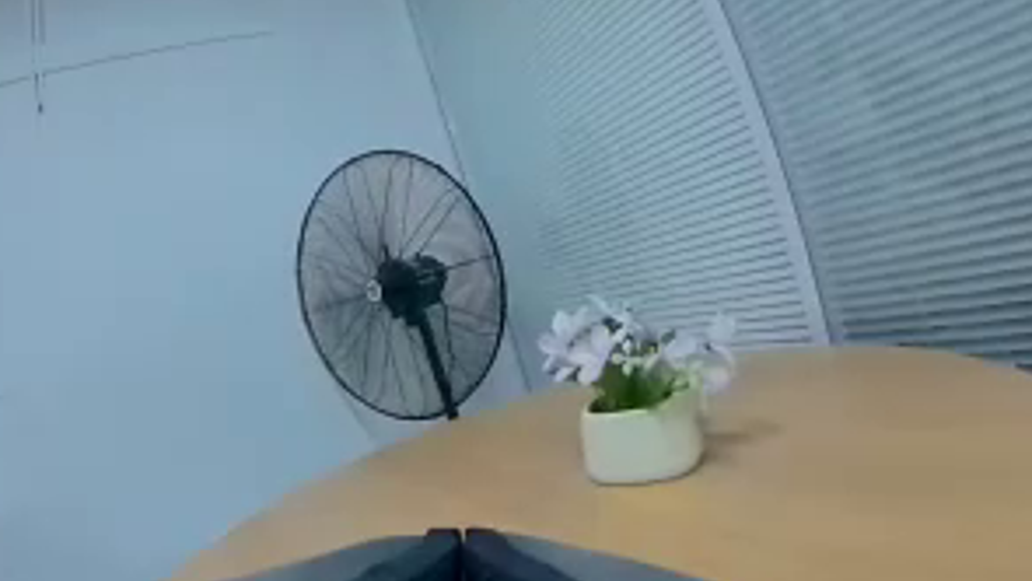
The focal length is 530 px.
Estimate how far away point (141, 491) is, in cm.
148.7
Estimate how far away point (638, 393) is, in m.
0.499
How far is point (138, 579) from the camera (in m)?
1.431
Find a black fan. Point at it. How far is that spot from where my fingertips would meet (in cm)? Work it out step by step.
Where the fingertips would meet: at (427, 518), depth ≈ 10.7 cm
Black fan: at (400, 278), depth ≈ 149.9 cm
Forward = object depth - fingertip depth = 149.9 - 10.7 = 139.2 cm
Right of the fingertips ≈ -16.4 cm
Down from the fingertips ≈ -3.0 cm
Distance = sqrt(forward^2 + right^2 + down^2) = sqrt(139.2^2 + (-16.4)^2 + (-3.0)^2) = 140.2 cm
